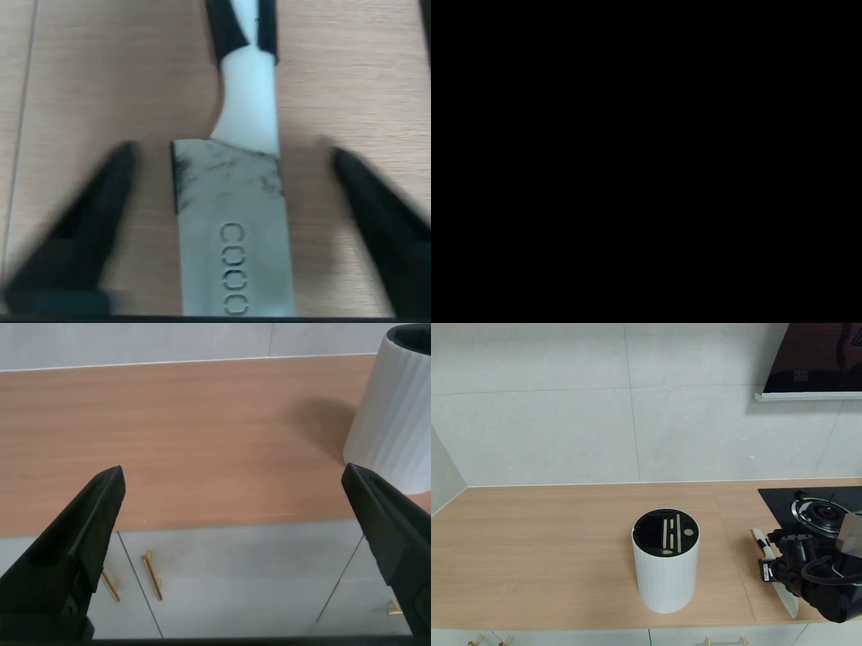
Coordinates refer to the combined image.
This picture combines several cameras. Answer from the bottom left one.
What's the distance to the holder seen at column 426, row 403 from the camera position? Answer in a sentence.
From the viewpoint of this photo, the holder seen at column 426, row 403 is 33.0 centimetres away.
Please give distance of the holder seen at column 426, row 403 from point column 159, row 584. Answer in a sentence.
In the real scene, the holder seen at column 426, row 403 and point column 159, row 584 are separated by 48.3 centimetres, point to point.
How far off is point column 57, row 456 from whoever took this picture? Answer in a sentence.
The distance from the camera to point column 57, row 456 is 52.5 centimetres.
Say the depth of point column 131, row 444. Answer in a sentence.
In camera coordinates, point column 131, row 444 has a depth of 54.3 centimetres.
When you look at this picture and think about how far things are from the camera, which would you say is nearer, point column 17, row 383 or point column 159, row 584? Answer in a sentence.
Of point column 17, row 383 and point column 159, row 584, nearest the camera position is point column 159, row 584.
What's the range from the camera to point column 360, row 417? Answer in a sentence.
Point column 360, row 417 lies at roughly 41.2 centimetres from the camera.
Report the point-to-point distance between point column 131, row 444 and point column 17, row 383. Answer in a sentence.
The straight-line distance between point column 131, row 444 and point column 17, row 383 is 47.5 centimetres.
